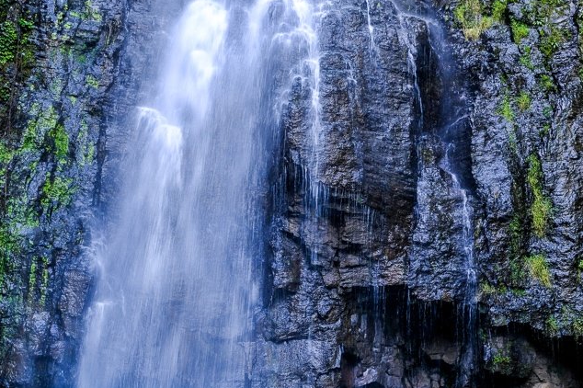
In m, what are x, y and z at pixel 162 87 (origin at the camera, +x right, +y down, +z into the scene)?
(-2.76, -2.30, 10.61)

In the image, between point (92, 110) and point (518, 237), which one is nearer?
point (518, 237)

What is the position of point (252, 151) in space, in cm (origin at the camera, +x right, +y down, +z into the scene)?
(-77, -87, 982)

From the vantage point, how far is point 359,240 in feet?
28.3

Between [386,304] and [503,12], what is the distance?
704 cm

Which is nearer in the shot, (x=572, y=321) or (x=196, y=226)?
(x=572, y=321)

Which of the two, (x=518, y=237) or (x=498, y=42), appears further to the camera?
(x=498, y=42)

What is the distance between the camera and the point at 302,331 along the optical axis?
8.40 metres

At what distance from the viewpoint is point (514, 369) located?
781 centimetres

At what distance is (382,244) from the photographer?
8.65 meters

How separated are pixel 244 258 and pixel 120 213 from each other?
8.39 ft

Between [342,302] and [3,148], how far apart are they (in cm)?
682

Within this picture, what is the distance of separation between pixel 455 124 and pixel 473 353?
4.51 m

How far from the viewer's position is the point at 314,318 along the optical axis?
8417mm

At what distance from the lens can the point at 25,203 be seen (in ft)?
29.6

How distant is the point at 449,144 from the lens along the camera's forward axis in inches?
375

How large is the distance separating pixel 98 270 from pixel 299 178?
4.04 meters

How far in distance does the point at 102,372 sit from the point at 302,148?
5.32 meters

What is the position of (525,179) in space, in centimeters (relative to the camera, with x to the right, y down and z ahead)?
(446, -27, 869)

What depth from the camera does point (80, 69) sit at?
10112 mm

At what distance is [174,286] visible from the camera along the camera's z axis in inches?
358
